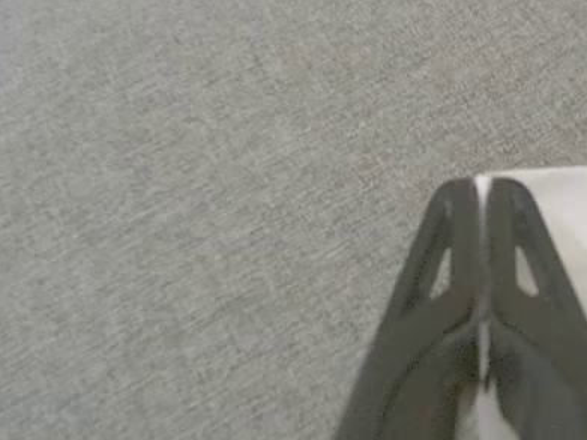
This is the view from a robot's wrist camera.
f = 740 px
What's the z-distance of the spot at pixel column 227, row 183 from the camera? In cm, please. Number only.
17.3
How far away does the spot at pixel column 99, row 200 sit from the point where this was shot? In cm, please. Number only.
18.1
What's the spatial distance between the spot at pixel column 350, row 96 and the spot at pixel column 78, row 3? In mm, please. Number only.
86
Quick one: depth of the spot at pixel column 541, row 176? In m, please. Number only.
0.152
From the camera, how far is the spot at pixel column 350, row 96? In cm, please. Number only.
17.2
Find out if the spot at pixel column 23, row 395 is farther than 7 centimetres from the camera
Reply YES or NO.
YES
